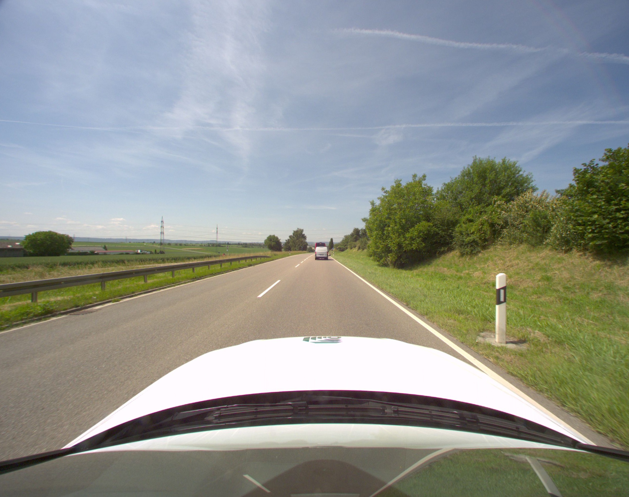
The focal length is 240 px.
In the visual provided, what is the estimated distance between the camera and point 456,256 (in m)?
14.8

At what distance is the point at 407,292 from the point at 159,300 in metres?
7.71

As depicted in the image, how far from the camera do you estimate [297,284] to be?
1022 cm

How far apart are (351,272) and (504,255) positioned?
7.87m

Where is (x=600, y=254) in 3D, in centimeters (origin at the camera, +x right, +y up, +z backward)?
(904, -24, -756)

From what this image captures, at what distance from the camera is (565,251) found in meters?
8.68

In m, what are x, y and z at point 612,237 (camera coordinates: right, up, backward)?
(8.59, 0.26, -6.89)

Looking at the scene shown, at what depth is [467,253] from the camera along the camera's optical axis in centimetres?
1398

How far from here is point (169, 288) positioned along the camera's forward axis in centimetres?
960

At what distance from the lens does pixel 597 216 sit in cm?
667

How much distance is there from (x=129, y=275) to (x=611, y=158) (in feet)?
55.6

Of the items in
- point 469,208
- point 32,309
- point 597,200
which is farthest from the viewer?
point 469,208

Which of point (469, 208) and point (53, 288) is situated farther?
point (469, 208)

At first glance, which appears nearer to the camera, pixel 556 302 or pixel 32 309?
pixel 32 309

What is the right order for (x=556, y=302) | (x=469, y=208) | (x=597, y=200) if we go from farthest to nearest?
1. (x=469, y=208)
2. (x=597, y=200)
3. (x=556, y=302)

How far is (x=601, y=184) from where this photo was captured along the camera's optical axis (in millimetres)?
7111

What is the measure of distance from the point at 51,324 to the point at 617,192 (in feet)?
49.1

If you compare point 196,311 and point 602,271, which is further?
point 602,271

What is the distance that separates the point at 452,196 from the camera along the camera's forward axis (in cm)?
1950

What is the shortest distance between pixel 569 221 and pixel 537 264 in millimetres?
1904

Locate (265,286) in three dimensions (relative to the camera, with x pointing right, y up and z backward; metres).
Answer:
(-2.16, -1.58, -9.58)

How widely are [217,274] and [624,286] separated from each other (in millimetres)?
16169

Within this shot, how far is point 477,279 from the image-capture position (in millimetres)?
10320
